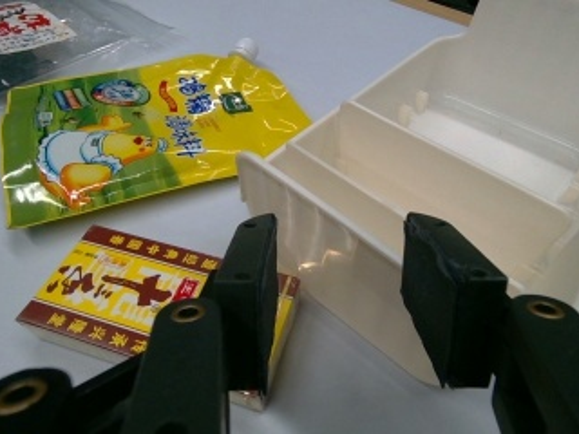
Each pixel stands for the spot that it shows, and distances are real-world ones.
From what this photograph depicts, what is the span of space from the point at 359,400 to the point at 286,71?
0.920 ft

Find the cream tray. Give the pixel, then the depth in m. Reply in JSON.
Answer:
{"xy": [484, 170], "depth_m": 0.183}

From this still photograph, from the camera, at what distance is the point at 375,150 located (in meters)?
0.226

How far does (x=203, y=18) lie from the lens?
42.1 cm

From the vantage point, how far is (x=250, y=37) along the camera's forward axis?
0.396 m

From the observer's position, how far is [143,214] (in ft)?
0.831

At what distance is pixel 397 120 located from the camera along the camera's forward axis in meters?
0.289

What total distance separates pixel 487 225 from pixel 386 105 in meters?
0.113

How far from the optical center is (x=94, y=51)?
1.206ft

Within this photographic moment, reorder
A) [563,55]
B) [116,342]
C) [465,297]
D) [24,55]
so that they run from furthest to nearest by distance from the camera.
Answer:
[24,55]
[563,55]
[116,342]
[465,297]

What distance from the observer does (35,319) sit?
0.185 m

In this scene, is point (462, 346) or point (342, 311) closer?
point (462, 346)

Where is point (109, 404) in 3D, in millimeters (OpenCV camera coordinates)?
(-29, 31, 65)

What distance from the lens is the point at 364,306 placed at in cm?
16.4

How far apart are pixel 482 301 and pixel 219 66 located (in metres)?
0.315

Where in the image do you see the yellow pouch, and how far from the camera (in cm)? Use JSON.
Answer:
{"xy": [142, 127], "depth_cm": 28.0}

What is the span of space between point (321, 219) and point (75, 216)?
0.185m

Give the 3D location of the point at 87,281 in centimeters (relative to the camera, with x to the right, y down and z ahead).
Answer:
(-9.9, 3.2, 19.7)

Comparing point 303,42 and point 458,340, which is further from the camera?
point 303,42
